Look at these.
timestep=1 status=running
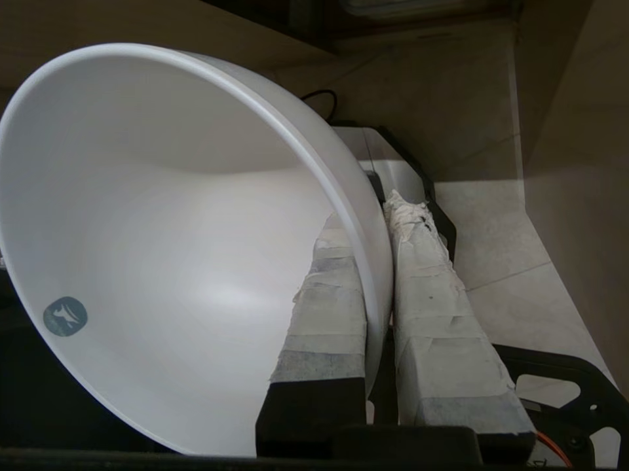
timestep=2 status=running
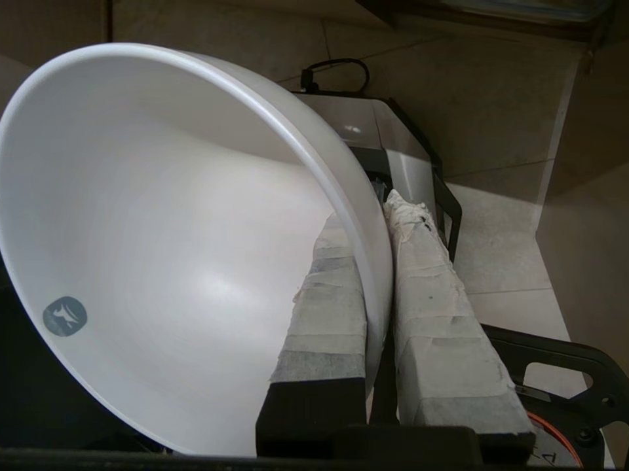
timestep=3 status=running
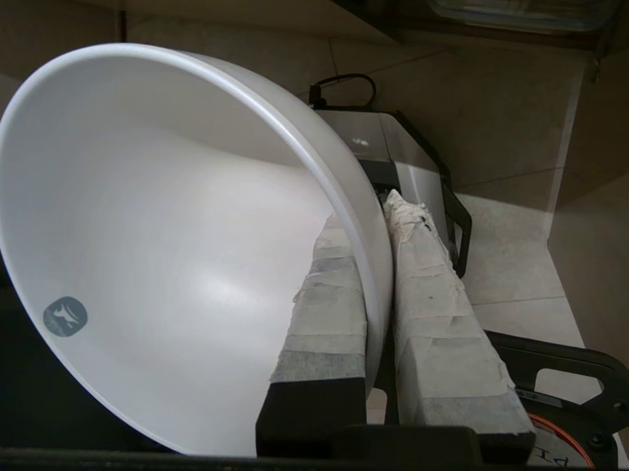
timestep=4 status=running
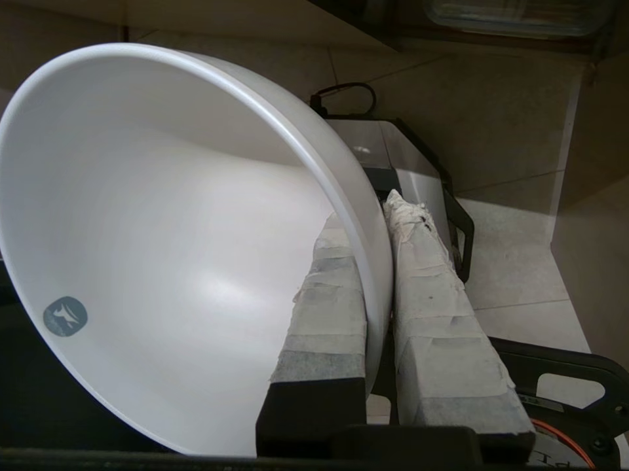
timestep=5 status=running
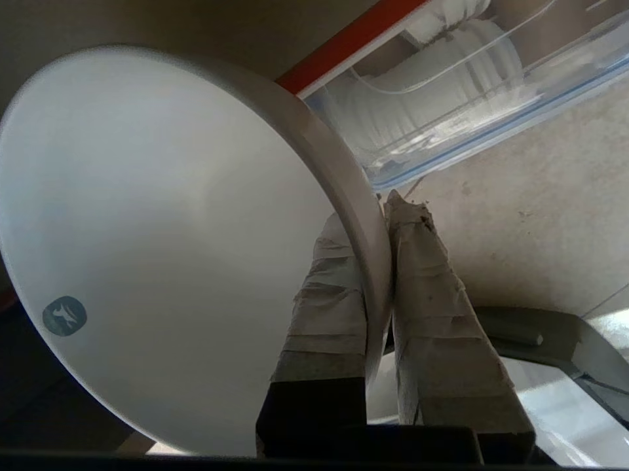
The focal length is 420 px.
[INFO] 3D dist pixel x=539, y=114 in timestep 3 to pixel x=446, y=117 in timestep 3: 21 centimetres
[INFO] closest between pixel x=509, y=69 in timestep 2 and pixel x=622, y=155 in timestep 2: pixel x=622, y=155 in timestep 2
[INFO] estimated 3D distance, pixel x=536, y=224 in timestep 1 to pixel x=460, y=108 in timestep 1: 37 centimetres
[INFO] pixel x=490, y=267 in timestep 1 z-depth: 109 centimetres
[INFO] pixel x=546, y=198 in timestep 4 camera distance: 100 centimetres
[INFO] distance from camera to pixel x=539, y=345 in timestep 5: 46 centimetres
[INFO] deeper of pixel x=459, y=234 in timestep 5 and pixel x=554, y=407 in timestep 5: pixel x=459, y=234 in timestep 5
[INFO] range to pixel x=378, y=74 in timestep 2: 105 centimetres
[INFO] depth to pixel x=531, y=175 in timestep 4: 99 centimetres
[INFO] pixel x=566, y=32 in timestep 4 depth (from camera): 67 centimetres
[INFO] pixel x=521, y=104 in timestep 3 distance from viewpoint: 96 centimetres
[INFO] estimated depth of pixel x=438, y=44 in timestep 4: 91 centimetres
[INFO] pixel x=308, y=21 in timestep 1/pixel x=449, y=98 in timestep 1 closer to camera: pixel x=308, y=21 in timestep 1
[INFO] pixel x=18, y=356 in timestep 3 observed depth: 35 centimetres
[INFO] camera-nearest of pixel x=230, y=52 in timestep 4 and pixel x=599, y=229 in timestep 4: pixel x=599, y=229 in timestep 4
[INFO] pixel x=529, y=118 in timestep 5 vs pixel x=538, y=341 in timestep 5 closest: pixel x=529, y=118 in timestep 5
